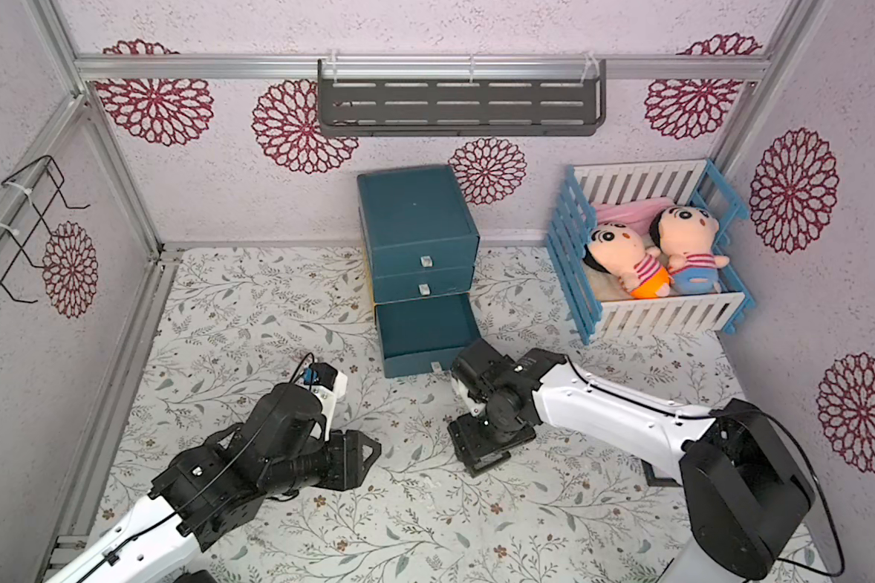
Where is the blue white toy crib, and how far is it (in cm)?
(637, 248), 104.5 cm
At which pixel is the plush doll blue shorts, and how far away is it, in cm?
(684, 235), 104.2 cm
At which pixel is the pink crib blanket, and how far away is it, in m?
(640, 213), 1.148 m
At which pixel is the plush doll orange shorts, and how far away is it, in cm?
(642, 269), 104.3 cm
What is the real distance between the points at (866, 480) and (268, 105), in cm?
112.9
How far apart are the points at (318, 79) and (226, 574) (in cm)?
78.3
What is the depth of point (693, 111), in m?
1.050
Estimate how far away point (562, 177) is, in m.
1.126
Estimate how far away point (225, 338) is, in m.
1.090
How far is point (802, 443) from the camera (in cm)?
91.0
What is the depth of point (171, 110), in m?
1.029
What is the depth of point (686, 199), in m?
1.170
